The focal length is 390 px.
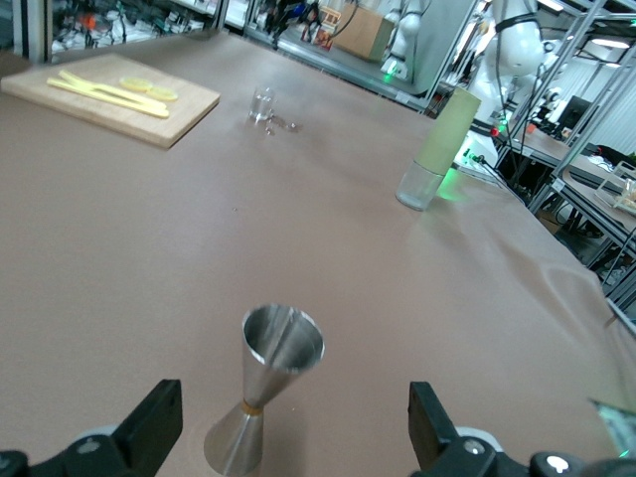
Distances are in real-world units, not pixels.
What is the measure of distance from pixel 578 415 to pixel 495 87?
95.4 centimetres

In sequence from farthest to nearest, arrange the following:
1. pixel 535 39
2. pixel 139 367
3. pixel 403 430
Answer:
pixel 535 39 > pixel 403 430 > pixel 139 367

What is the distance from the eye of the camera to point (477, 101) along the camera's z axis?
680 mm

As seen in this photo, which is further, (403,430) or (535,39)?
(535,39)

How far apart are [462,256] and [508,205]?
50.4 cm

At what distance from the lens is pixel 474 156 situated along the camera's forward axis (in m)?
1.194

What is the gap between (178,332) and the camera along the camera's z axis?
32.9 cm

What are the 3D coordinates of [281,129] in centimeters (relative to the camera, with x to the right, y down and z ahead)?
(-9.0, -25.7, 87.7)

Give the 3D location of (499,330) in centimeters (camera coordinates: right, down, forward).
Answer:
(24.3, 12.0, 52.3)

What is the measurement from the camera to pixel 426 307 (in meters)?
0.504

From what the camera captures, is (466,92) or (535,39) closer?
(466,92)

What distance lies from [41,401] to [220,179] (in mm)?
389

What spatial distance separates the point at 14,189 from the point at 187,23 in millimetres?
1417

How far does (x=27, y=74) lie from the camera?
598 mm

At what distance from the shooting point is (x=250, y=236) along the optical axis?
48.9 cm

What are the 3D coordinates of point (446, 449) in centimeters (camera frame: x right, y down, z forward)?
(3.4, 5.7, 10.4)

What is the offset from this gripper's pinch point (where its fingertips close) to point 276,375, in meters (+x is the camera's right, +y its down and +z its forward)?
(-0.013, 0.008, 0.038)

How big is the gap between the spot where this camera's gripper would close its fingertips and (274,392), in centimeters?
6.5

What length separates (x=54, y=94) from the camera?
57.2 cm

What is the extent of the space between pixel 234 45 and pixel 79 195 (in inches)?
52.60

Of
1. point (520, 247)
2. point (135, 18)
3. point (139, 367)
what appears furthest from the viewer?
point (135, 18)

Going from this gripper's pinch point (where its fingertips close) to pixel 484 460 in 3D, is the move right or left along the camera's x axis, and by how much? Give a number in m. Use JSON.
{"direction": "right", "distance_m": 0.052}

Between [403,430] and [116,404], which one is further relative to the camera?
[403,430]

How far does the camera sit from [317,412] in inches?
12.43

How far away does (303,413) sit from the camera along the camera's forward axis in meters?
0.311

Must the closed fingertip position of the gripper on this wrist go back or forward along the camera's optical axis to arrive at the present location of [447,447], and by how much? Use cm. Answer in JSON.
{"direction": "back", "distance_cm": 6.0}

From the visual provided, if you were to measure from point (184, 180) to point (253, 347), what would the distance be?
1.252 feet
